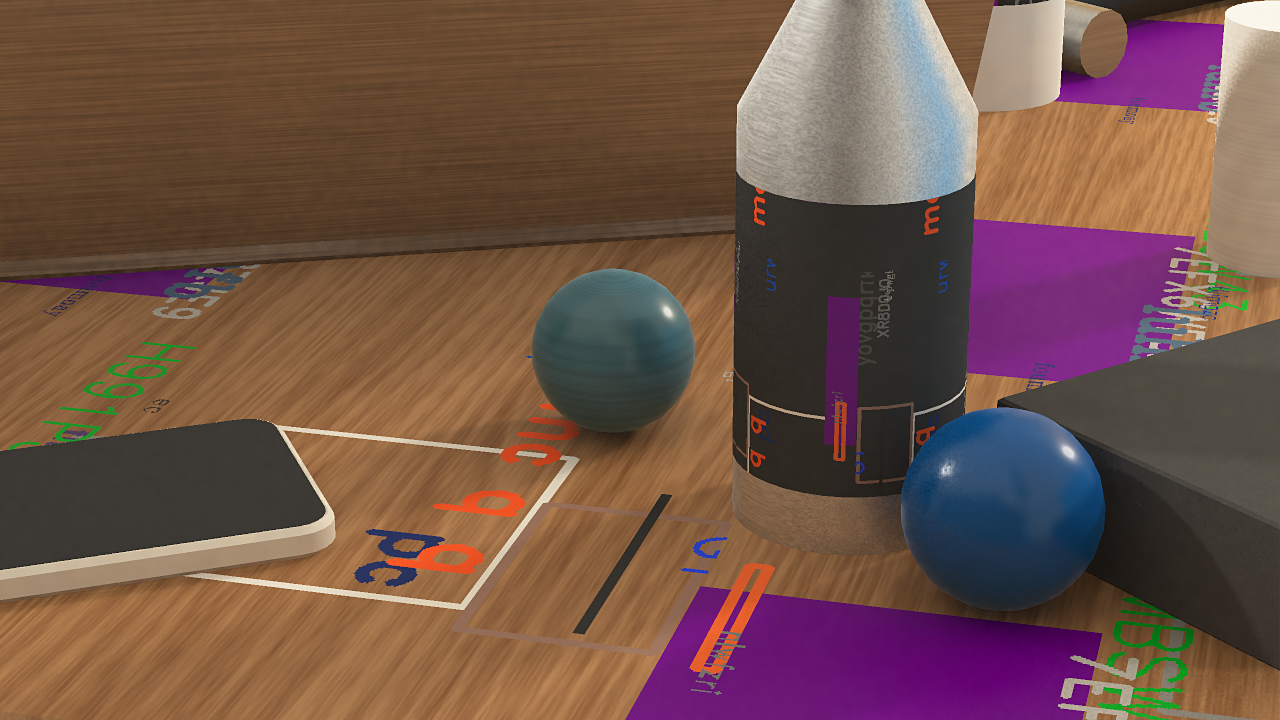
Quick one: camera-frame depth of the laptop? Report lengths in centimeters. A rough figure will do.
79 centimeters
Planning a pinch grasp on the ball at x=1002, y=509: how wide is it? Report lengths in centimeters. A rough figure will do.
4 centimeters
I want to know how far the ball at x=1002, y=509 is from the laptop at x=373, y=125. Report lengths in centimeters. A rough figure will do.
29 centimeters
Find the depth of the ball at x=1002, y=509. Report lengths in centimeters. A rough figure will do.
57 centimeters
